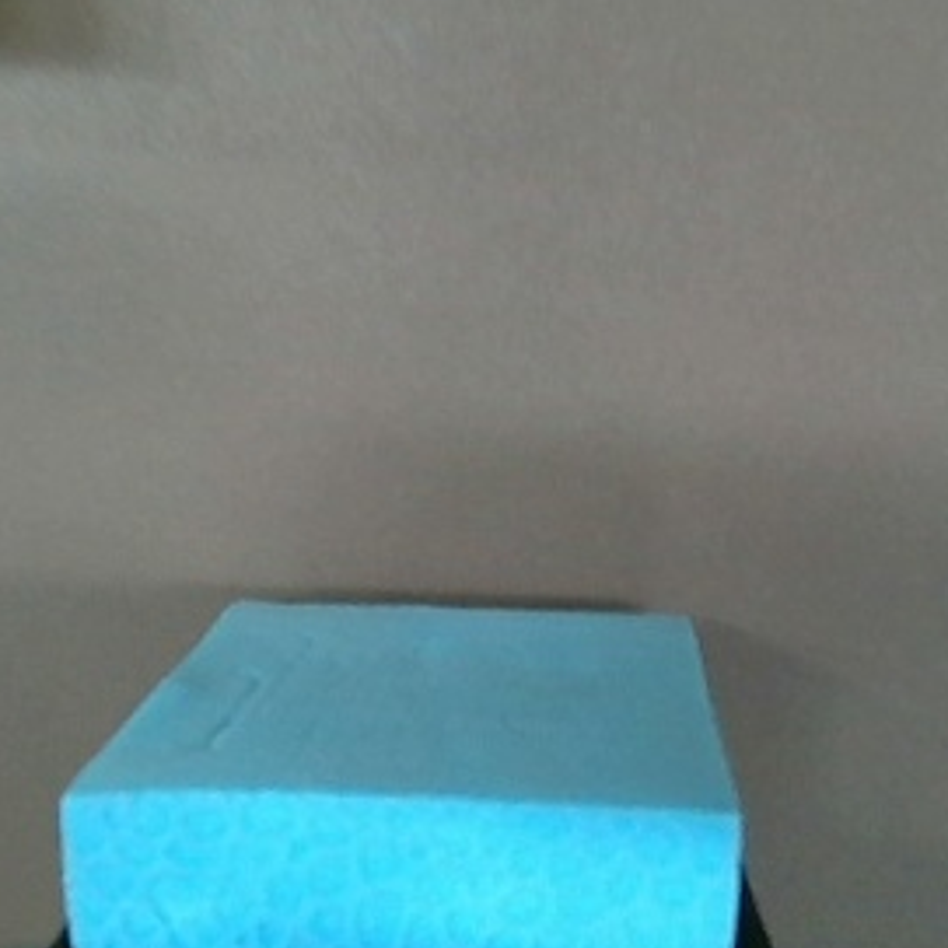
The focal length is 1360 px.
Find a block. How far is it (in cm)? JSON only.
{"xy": [404, 858], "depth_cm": 11.9}
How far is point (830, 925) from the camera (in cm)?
18.6
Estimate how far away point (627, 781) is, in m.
0.125
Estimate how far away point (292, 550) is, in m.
0.183
